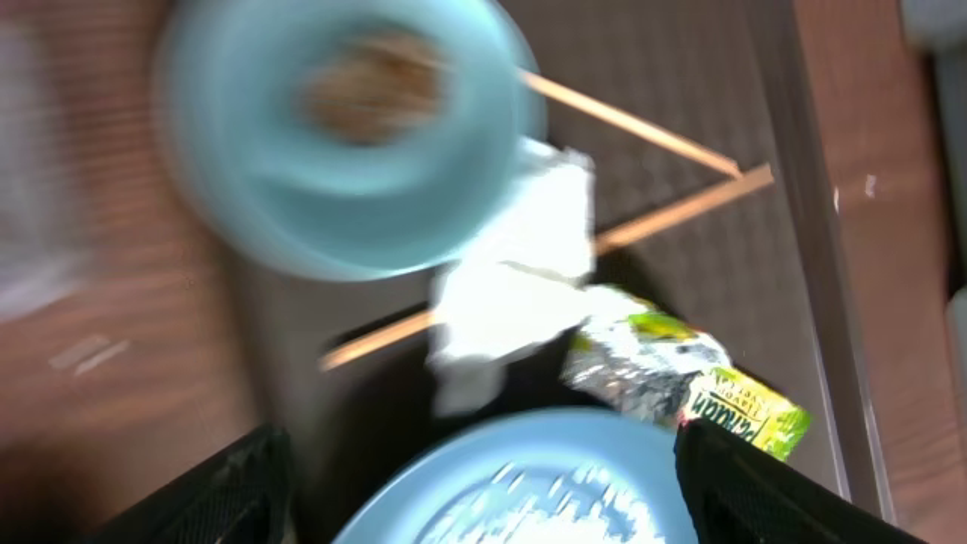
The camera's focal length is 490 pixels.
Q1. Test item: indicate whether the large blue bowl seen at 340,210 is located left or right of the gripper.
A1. left

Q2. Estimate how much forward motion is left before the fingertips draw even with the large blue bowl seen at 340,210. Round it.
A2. around 13 cm

